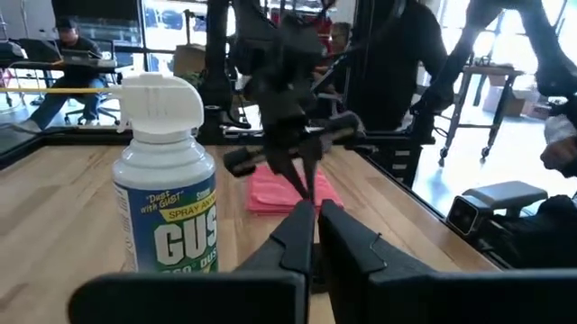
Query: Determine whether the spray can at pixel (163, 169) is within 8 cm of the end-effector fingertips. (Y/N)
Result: N
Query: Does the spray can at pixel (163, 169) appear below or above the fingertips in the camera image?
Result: above
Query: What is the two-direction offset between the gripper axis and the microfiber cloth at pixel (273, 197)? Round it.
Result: 4 cm left, 14 cm down
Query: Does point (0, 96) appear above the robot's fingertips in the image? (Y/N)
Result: Y
